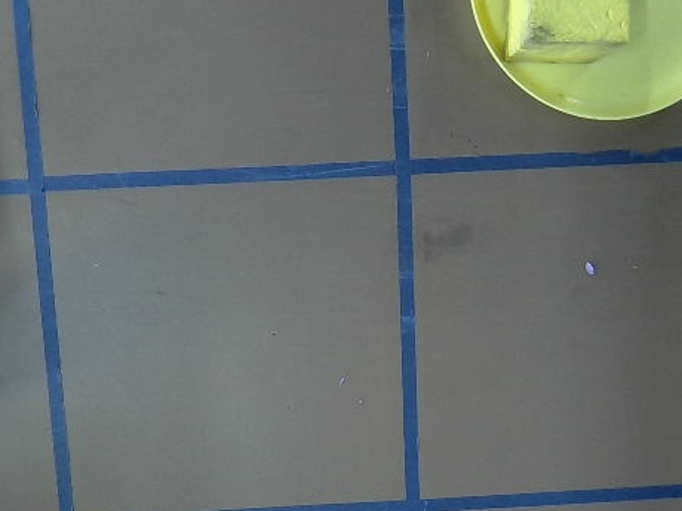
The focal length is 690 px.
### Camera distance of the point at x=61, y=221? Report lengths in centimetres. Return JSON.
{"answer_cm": 46.5}

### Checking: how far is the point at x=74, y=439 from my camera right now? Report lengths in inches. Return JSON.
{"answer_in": 18.8}

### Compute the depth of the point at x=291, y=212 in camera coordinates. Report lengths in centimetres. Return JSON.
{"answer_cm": 46.5}

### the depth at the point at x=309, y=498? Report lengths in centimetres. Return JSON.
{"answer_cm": 48.0}

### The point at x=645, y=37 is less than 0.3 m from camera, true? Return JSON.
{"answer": false}

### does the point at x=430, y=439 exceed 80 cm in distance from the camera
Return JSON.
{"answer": false}

